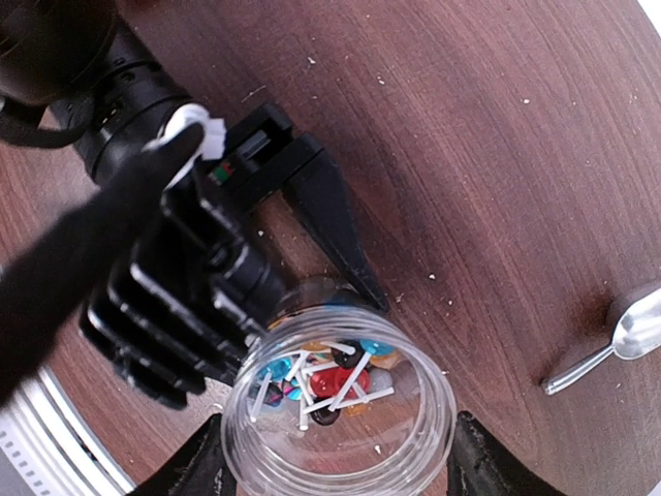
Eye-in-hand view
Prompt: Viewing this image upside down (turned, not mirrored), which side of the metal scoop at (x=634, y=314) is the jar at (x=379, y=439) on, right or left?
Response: Right.

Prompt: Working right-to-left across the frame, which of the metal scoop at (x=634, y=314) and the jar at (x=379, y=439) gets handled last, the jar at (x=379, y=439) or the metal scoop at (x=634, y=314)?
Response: The jar.

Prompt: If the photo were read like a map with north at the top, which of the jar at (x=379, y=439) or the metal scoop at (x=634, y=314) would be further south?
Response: The jar.

